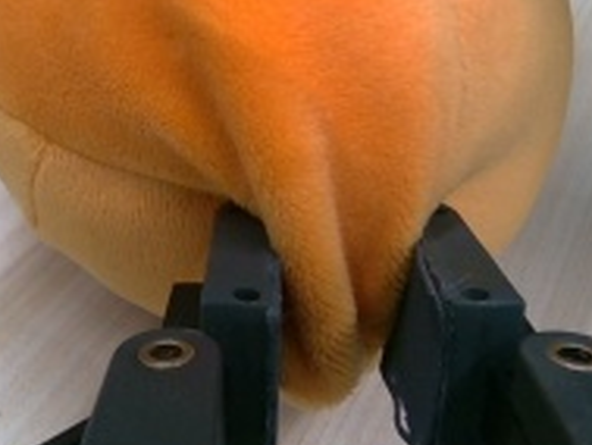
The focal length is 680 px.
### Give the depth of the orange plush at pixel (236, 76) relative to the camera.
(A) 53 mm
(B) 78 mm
B

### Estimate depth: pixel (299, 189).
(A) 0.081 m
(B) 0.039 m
A

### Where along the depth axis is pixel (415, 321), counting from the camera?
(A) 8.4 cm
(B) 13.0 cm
A

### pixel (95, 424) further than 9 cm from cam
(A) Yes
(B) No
B

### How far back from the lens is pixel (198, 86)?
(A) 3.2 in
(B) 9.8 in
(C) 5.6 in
A

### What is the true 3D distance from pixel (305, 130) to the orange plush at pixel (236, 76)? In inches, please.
0.4 in

